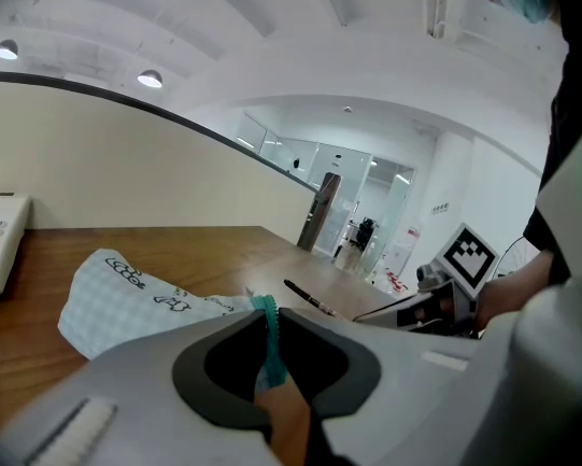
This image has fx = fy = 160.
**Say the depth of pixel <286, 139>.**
418.4 cm

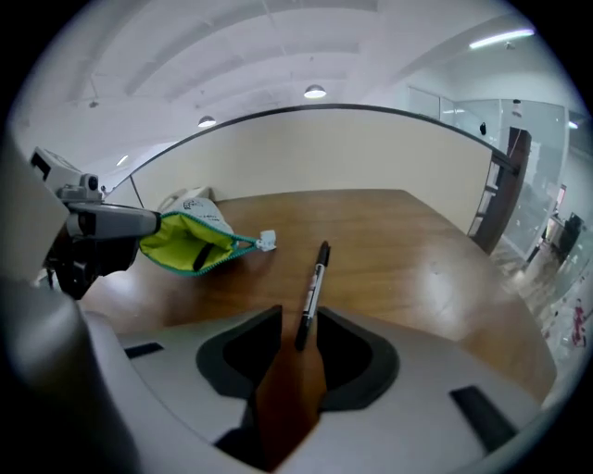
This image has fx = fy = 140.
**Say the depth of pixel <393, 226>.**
23.7 cm

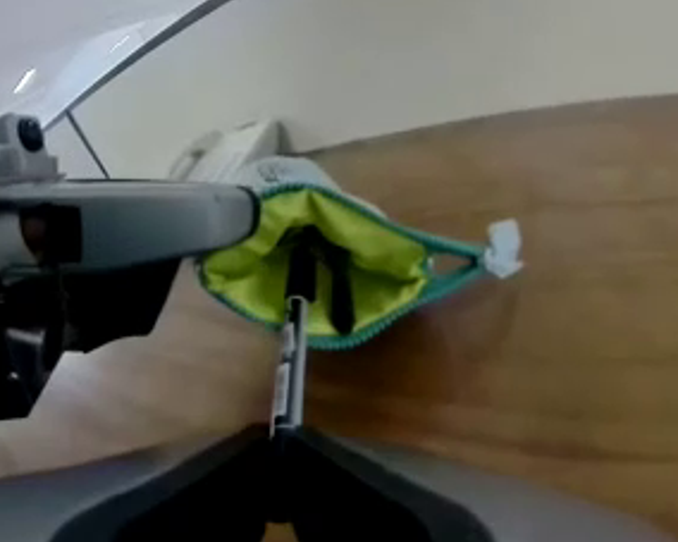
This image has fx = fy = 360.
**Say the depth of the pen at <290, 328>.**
13.1 cm

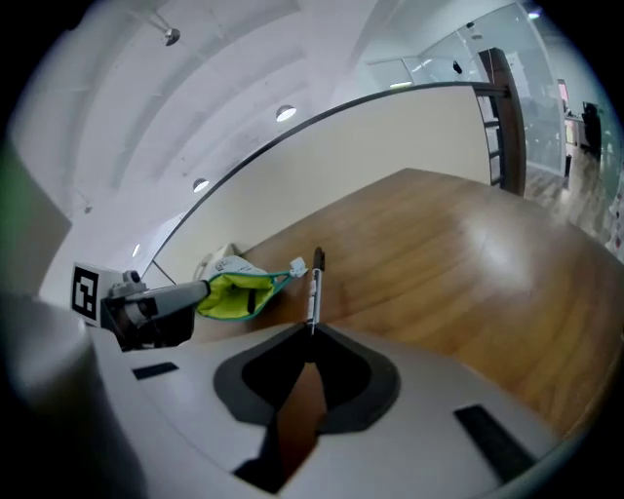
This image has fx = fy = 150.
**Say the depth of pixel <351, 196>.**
45.2 cm

